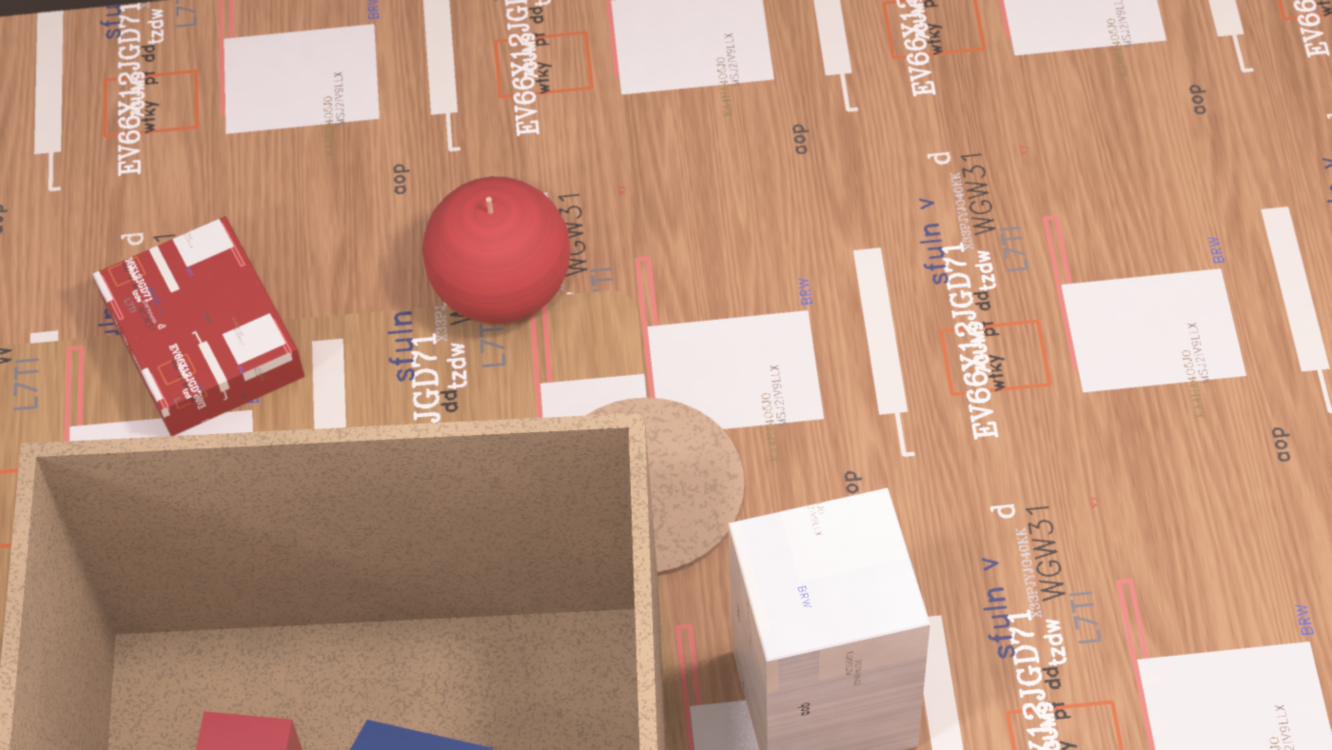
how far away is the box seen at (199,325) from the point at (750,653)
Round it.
1 foot
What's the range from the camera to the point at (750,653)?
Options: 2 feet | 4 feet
4 feet
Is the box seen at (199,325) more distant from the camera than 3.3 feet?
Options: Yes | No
Yes
